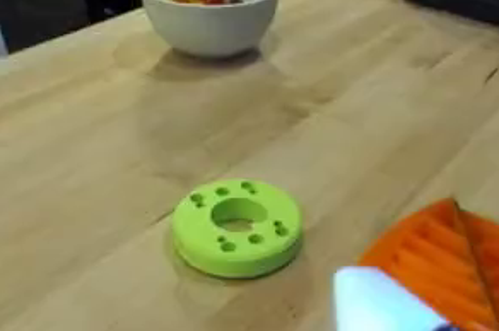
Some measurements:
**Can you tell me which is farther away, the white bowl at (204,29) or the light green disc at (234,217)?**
As for the white bowl at (204,29) and the light green disc at (234,217), the farther away is the white bowl.

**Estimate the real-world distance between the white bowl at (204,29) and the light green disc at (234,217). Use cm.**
The direct distance between the white bowl at (204,29) and the light green disc at (234,217) works out to 25.3 centimeters.

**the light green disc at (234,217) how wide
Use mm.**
The true width of the light green disc at (234,217) is 85 millimeters.

